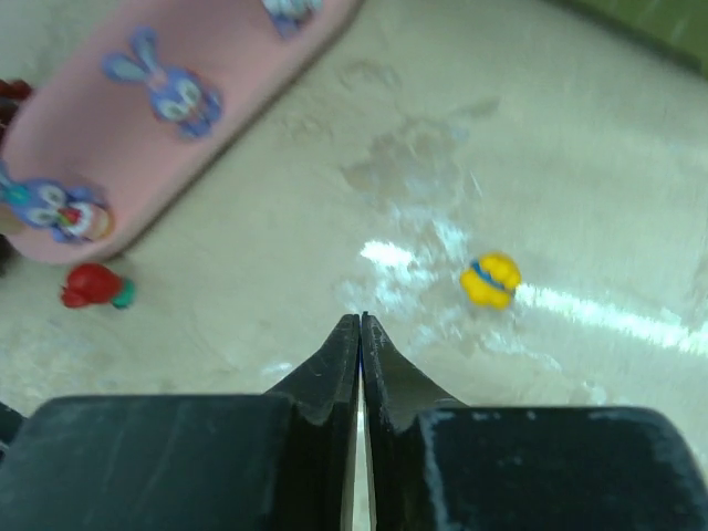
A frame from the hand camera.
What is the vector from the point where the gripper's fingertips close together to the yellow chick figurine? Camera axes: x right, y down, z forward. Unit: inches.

(2.7, -0.5, 3.1)

